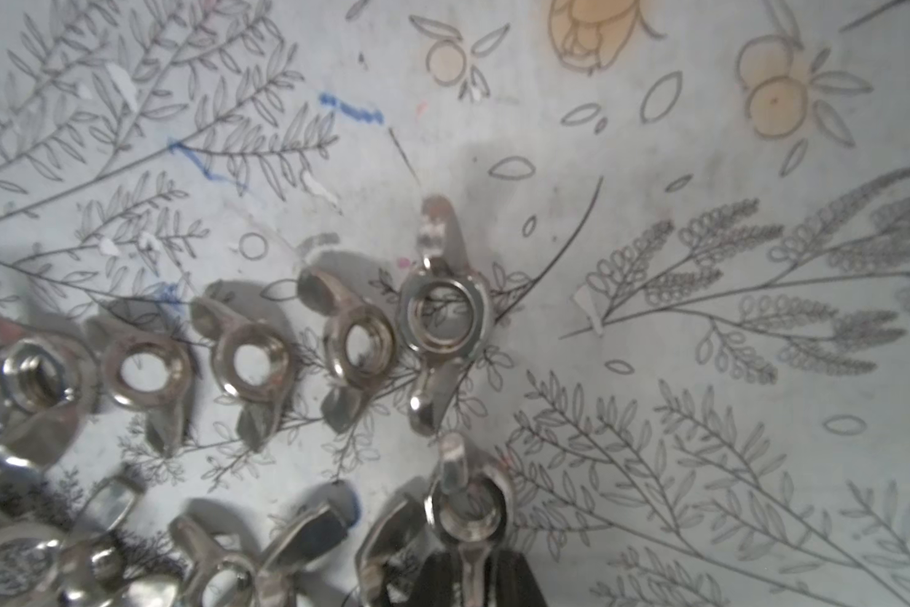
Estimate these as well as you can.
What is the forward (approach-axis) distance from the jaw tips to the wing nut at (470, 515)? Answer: 0.005m.
